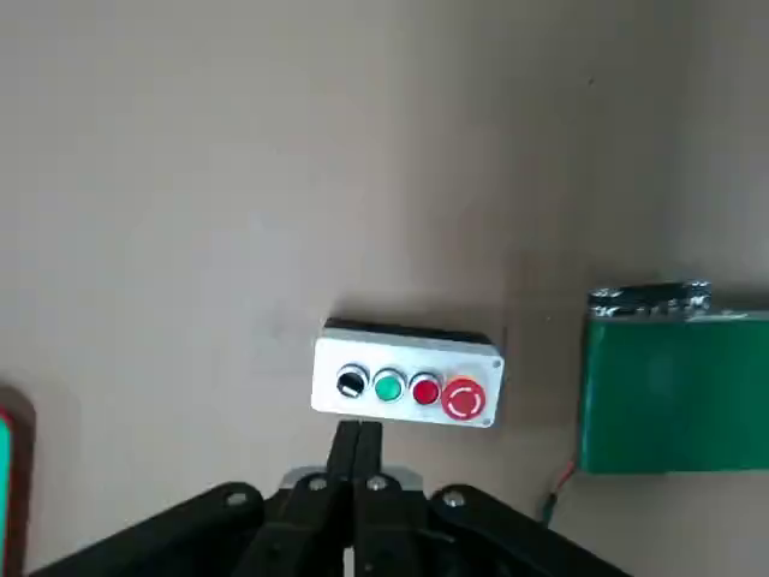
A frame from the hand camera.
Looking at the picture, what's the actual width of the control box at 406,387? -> about 0.078m
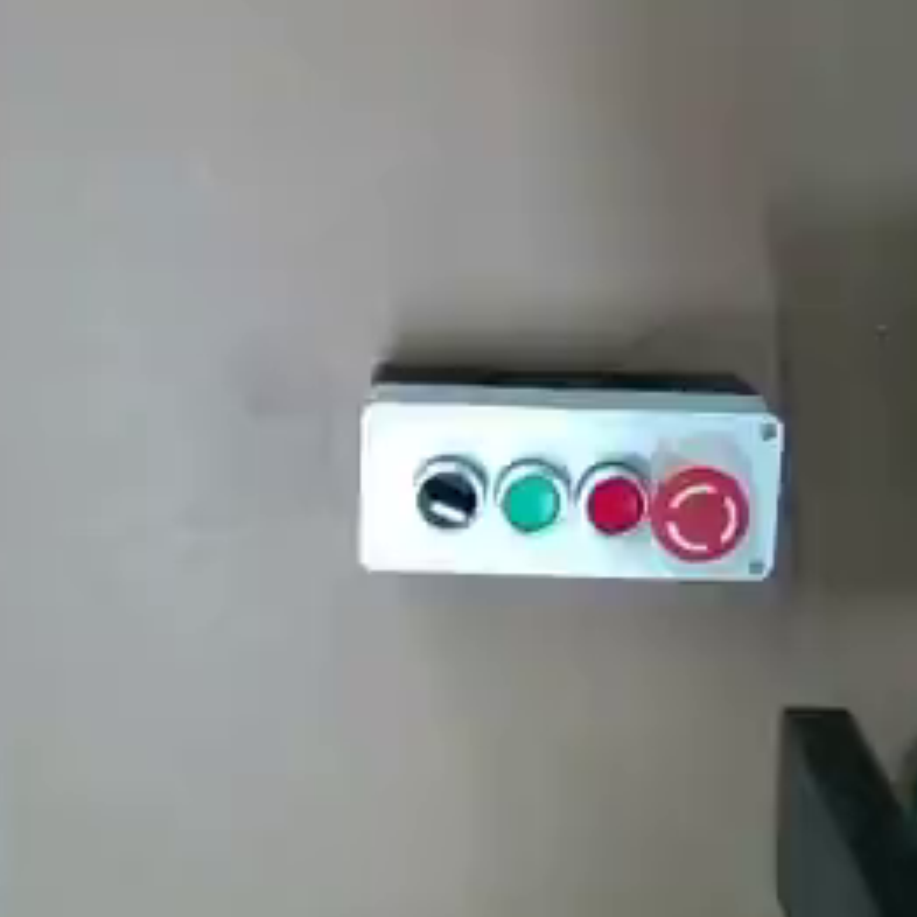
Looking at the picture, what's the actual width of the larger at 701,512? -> about 0.037m
